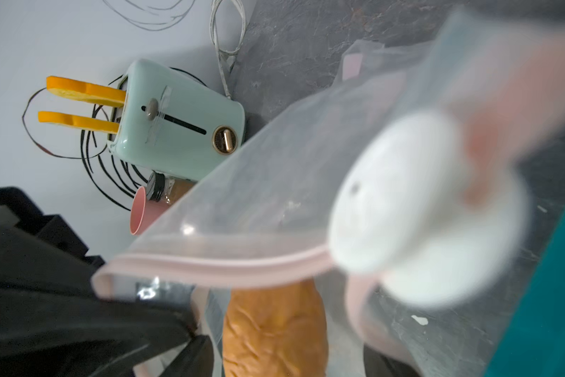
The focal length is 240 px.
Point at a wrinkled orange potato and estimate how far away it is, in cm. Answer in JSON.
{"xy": [274, 341], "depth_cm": 10.9}
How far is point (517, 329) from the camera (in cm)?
7.5
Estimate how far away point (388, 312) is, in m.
0.199
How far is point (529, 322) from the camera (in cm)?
7.4
